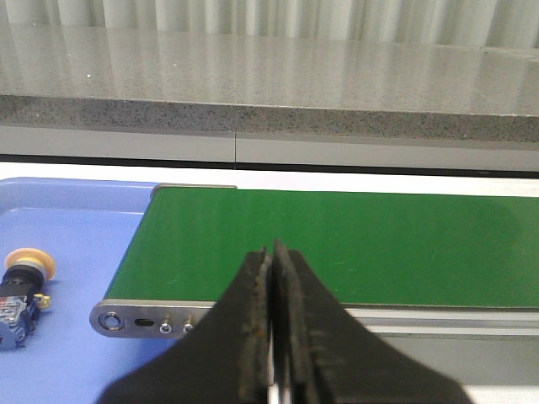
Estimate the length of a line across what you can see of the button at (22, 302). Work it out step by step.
True size: about 8.1 cm
Edges: (15, 348), (32, 248)
Size in pixels = sqrt((32 - 15)^2 + (348 - 248)^2) = 101 px
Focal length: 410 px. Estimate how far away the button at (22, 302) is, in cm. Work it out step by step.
Depth = focal length * true size / size in pixels = 410 * 8.1 / 101 = 32.9 cm
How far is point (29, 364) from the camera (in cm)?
29.8
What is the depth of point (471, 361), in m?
0.300
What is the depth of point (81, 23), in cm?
102.4
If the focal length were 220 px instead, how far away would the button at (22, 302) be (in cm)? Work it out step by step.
Depth = focal length * true size / size in pixels = 220 * 8.1 / 101 = 17.6 cm
